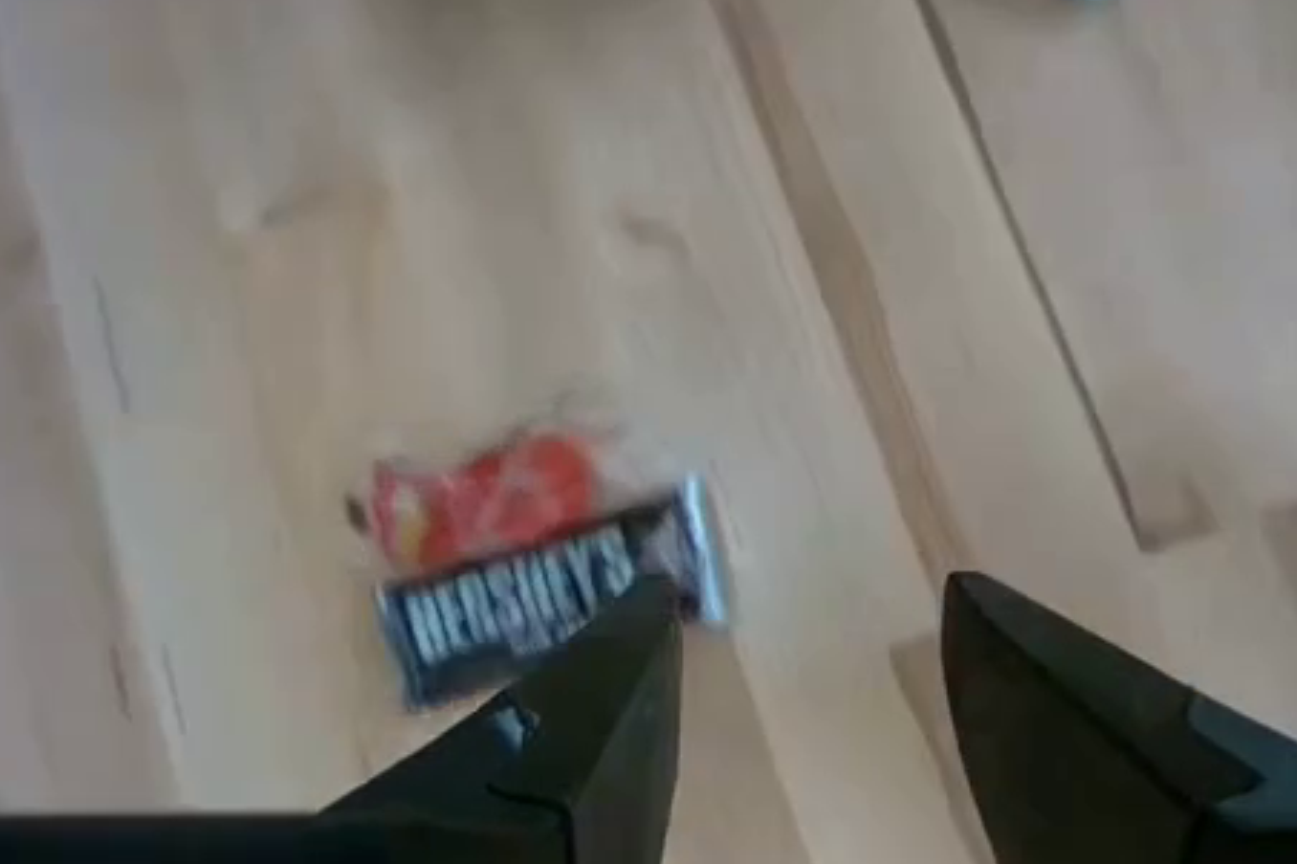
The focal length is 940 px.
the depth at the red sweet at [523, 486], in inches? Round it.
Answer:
8 inches.
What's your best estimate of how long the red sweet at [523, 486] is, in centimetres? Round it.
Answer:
6 centimetres.
